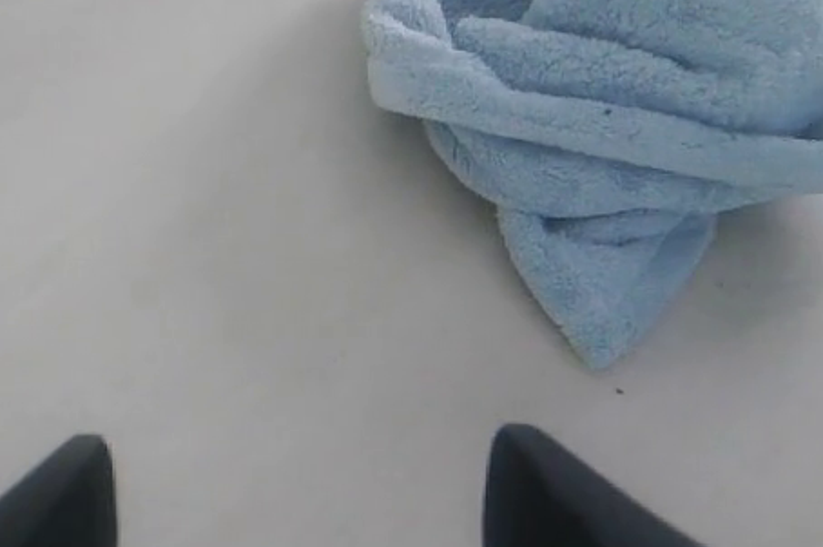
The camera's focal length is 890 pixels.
Operator: fingers to the towel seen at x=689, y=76 how far
In cm, please.
Robot: 24.8 cm
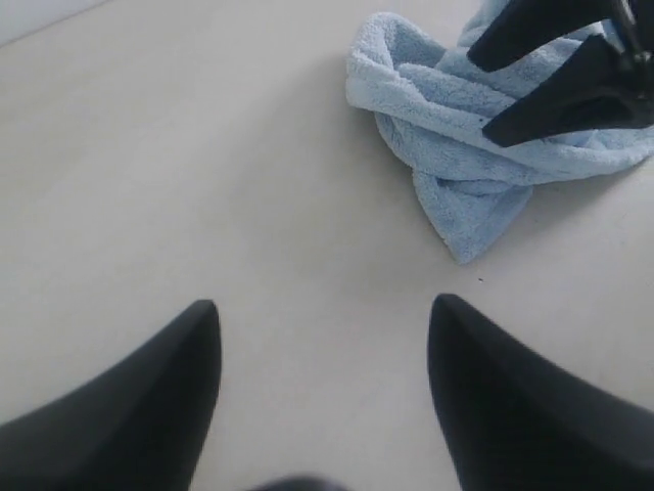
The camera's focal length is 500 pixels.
Operator: fingers to the towel seen at x=462, y=191 how far
In cm, please.
Robot: 25.7 cm
